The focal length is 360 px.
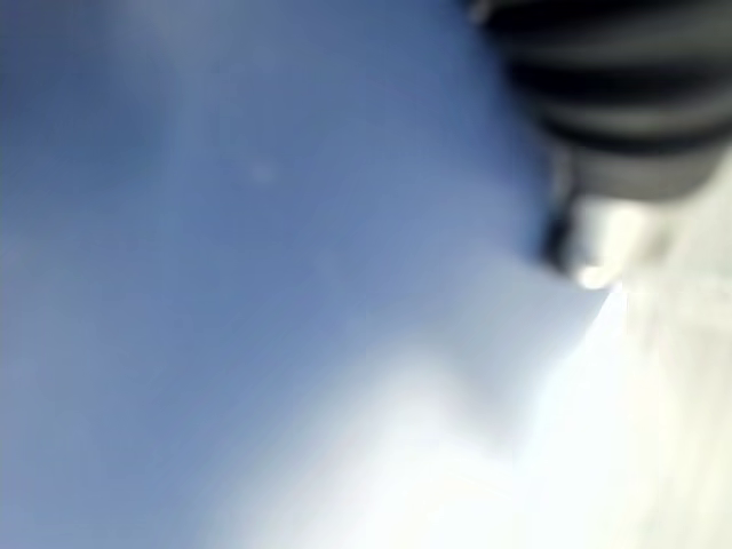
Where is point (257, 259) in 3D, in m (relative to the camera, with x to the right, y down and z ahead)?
(-0.021, -0.006, 0.064)

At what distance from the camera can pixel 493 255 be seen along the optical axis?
0.295 ft

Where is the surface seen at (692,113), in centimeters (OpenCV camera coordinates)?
(8.4, -4.8, 9.4)

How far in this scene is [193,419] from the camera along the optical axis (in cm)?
6.3

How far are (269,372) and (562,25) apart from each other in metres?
0.110

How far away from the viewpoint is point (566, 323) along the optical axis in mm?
109

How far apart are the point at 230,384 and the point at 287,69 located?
0.184 ft

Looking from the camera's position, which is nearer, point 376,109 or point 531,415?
point 376,109

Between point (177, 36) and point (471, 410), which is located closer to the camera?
point (177, 36)

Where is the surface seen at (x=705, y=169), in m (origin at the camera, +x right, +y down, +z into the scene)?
(0.100, -0.038, 0.107)

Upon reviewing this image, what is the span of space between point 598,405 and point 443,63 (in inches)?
11.03

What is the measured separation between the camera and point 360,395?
0.079 meters

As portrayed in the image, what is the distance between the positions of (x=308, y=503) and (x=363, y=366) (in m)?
0.031

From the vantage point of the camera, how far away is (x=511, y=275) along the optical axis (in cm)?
9.4

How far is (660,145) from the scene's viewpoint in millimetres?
104

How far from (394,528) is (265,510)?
32 millimetres

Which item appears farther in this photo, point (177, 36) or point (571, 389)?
point (571, 389)

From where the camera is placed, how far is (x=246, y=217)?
0.062 metres

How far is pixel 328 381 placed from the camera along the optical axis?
0.075m

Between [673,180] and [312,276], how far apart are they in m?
0.088

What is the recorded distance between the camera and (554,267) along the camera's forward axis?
0.330 feet
